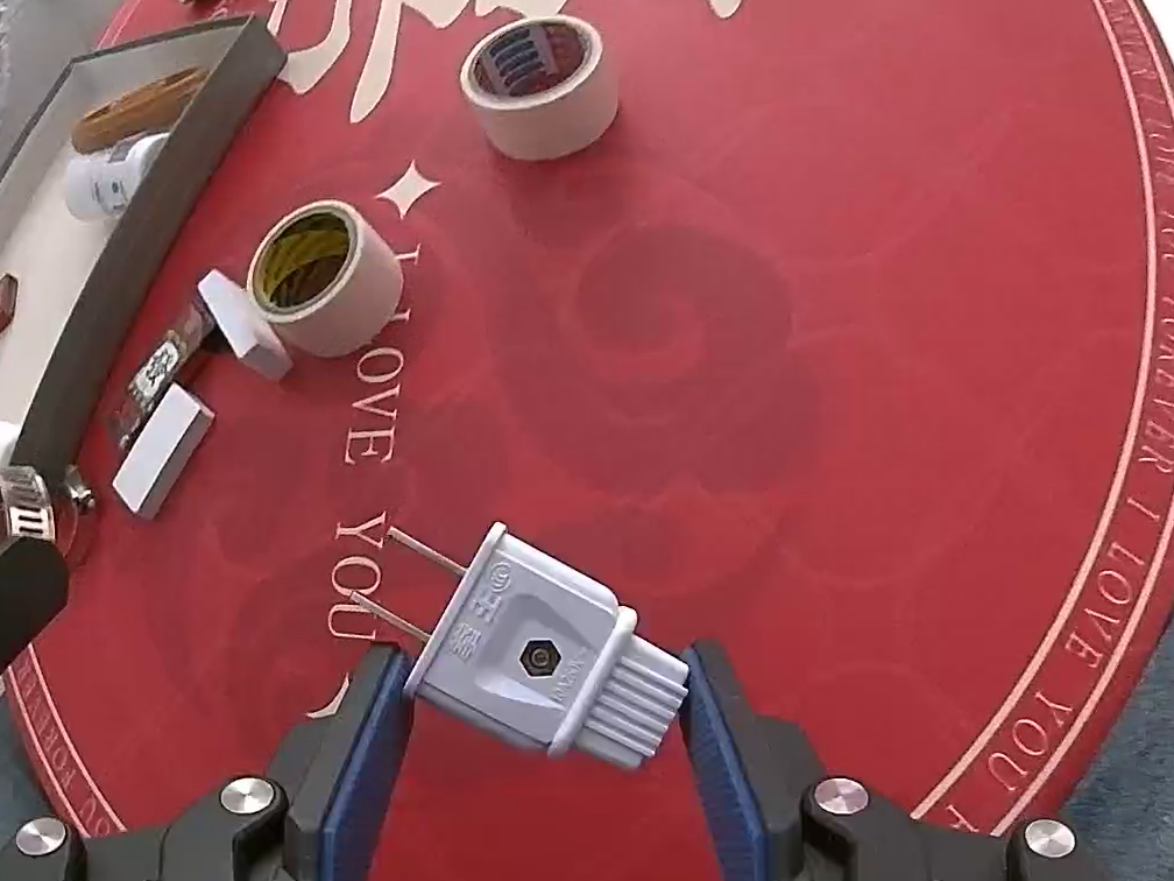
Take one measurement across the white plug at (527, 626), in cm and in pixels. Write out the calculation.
True size ≈ 2.9 cm
Edges: (470, 722), (565, 565)
Apparent size = sqrt((565 - 470)^2 + (722 - 565)^2) = 184 px
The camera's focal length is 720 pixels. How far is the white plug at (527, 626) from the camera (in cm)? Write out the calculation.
Distance = focal length * true size / apparent size = 720 * 2.9 / 184 = 11.3 cm
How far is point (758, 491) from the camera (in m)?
0.194
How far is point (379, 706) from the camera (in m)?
0.099
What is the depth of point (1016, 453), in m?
0.175
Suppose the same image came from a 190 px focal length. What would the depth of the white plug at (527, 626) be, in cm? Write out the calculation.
Distance = focal length * true size / apparent size = 190 * 2.9 / 184 = 3.0 cm
